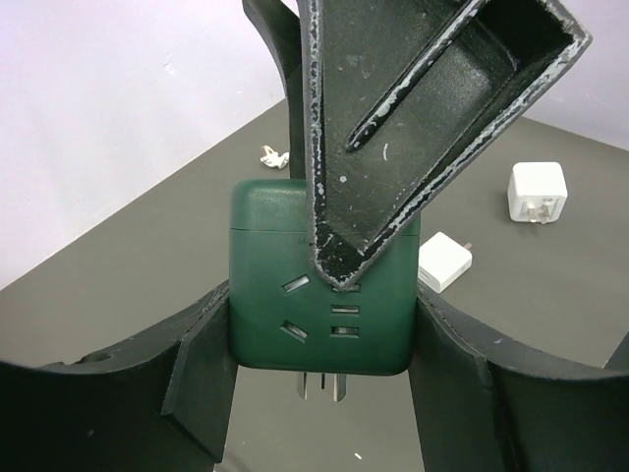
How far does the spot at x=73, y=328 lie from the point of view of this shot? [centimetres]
54.9
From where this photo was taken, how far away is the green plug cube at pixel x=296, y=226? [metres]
0.106
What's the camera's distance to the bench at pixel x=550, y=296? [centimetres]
43.7
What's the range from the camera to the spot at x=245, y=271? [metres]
0.108
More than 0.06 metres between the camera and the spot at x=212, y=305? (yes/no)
Yes.
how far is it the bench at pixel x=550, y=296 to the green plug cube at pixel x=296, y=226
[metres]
0.435
